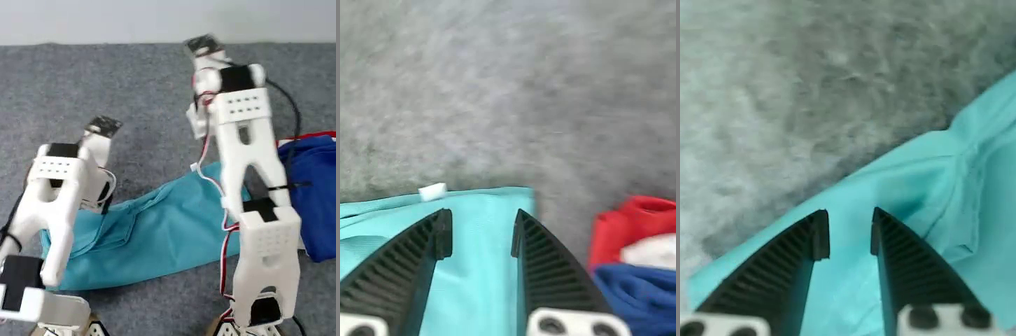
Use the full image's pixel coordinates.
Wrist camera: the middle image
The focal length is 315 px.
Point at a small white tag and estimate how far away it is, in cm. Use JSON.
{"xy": [432, 191], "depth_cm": 20.9}
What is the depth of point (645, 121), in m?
0.203
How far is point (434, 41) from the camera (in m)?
0.187
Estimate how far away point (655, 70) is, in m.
0.194
